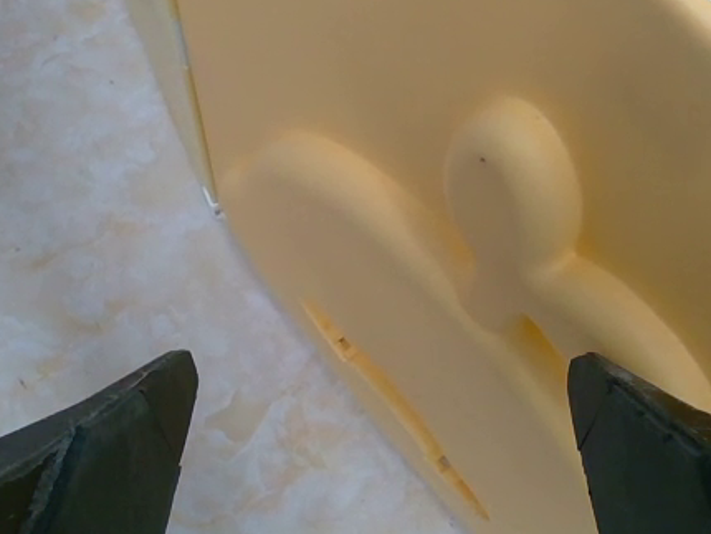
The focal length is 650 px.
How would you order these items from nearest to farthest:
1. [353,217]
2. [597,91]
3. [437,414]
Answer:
[597,91]
[353,217]
[437,414]

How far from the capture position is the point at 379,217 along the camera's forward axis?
0.651 feet

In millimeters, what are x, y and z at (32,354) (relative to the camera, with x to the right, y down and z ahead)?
(-204, 56, 412)

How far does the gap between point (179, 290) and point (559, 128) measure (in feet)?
1.152

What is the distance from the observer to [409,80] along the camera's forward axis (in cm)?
15.5

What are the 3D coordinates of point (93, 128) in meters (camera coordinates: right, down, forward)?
(-0.188, -0.100, 0.474)

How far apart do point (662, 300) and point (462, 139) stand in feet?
0.178

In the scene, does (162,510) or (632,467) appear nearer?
(632,467)

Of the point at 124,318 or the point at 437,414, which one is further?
the point at 124,318

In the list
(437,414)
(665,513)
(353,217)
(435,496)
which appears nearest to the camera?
(665,513)

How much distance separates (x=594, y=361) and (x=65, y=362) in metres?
0.367

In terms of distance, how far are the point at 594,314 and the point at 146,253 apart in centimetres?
36.1

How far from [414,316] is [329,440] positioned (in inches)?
8.40

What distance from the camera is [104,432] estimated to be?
107 millimetres

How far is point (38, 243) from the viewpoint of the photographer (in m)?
0.439

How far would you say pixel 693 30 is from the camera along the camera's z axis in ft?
0.306

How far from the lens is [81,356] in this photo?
41.5 cm

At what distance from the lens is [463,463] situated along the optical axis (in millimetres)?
280

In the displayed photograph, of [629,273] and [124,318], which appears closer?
[629,273]

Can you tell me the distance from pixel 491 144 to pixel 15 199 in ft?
1.340

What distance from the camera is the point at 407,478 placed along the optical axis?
405 millimetres

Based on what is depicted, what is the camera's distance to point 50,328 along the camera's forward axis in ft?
1.377

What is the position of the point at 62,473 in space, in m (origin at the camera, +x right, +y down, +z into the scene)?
(-0.043, 0.030, 0.094)
